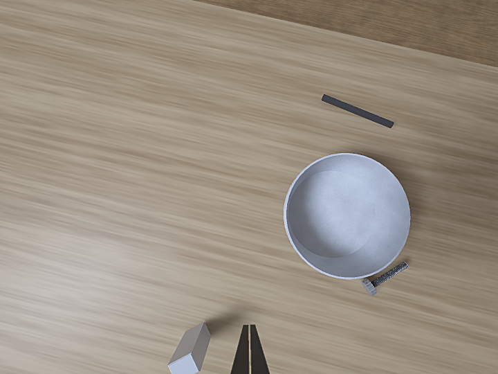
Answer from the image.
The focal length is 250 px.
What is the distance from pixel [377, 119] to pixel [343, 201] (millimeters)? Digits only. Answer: 86
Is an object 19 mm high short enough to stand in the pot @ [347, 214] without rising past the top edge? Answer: Yes.
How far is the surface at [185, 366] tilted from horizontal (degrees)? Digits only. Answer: 0
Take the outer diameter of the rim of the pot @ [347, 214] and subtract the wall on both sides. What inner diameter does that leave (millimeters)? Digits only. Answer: 97
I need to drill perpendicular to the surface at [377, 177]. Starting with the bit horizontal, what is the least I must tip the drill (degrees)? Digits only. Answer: 10
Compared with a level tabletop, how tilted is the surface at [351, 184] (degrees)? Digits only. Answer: 0
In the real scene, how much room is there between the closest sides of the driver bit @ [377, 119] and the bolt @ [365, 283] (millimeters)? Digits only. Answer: 126
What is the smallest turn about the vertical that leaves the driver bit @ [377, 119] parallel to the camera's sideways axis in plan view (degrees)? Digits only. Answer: 23
